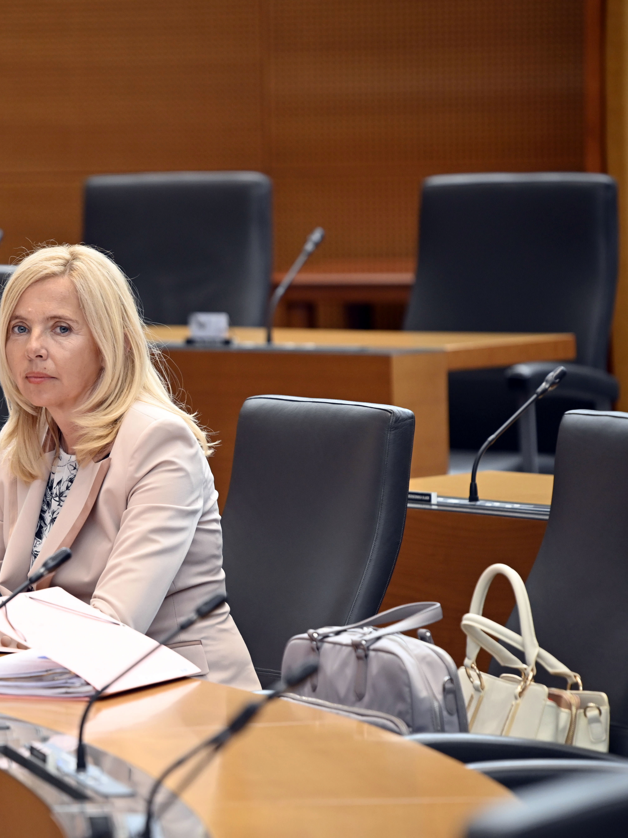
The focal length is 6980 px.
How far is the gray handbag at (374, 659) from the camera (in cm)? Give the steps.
Edges: (282, 668), (456, 668)
Real size ≈ 24.1 cm
Size in the image = 456 − 282 = 174 px
Depth = focal length × real size / size in the image = 6980 × 24.1 / 174 = 966.8 cm
